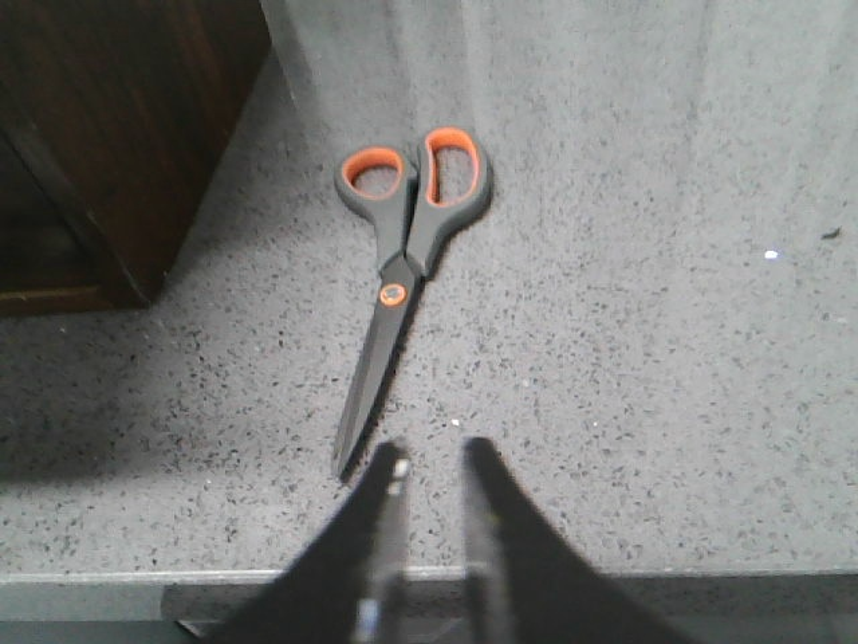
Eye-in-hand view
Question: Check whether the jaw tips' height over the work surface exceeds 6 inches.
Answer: Nope

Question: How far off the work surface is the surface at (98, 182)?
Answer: 2.4 inches

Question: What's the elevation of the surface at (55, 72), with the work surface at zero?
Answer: 4.0 inches

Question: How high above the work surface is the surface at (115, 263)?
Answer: 1.2 inches

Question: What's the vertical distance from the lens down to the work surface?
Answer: 7.9 inches

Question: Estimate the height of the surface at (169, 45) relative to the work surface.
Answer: 2.7 inches

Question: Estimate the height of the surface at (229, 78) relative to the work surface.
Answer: 0.9 inches

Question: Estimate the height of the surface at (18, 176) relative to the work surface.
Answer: 3.1 inches

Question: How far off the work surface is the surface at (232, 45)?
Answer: 1.2 inches

